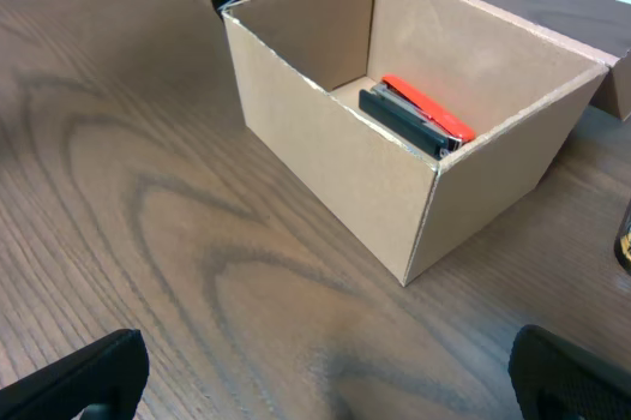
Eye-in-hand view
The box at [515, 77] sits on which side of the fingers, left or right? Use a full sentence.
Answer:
The box is positioned to the gripper's right.
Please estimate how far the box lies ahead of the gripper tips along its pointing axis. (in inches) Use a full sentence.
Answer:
Along the gripper's pointing direction, the box lies ahead of the fingertips by 7.7 inches.
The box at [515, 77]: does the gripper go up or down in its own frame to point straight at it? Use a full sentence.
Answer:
In the end effector's frame, pointing straight at the box at [515, 77] requires the gripper to move up.
